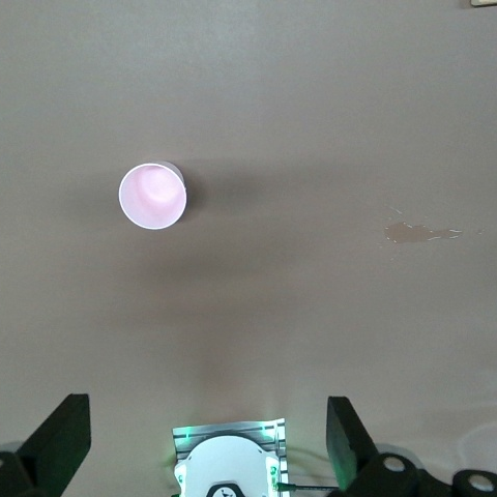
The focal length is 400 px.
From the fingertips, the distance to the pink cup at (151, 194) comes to 40.3 centimeters.
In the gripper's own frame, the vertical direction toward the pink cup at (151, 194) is up.
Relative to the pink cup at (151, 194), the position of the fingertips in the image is lower.
